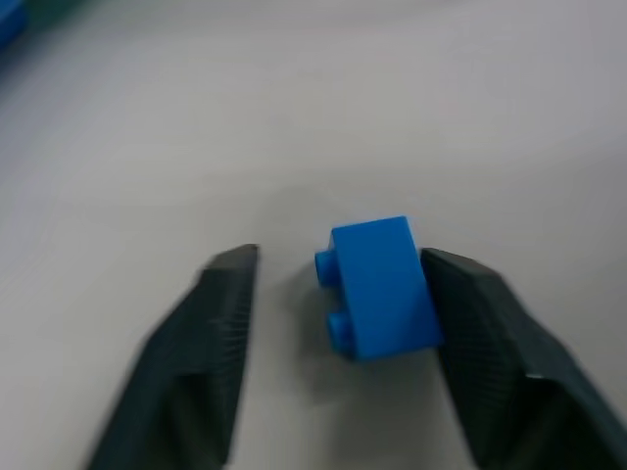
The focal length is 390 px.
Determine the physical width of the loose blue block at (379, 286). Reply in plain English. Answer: Measured across, the loose blue block at (379, 286) comes to 2 cm.
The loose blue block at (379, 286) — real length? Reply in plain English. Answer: The true length of the loose blue block at (379, 286), not its pixel size, is 3 cm.
